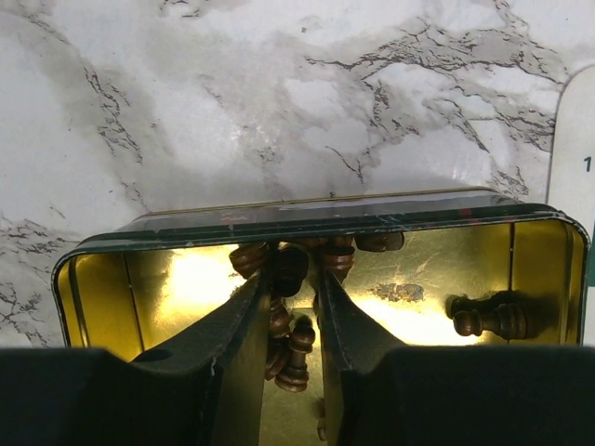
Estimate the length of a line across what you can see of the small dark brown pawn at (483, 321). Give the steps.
True size ≈ 2.9 cm
Opposite edges: (454, 321), (527, 321)
Size in the image = 527 - 454 = 73 px
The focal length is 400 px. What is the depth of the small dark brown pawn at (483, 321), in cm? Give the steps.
Depth = focal length * true size / size in the image = 400 * 2.9 / 73 = 15.9 cm
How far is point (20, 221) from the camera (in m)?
0.178
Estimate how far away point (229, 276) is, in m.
0.179
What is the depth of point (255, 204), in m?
0.175
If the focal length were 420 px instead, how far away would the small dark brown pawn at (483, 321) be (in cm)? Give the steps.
Depth = focal length * true size / size in the image = 420 * 2.9 / 73 = 16.7 cm
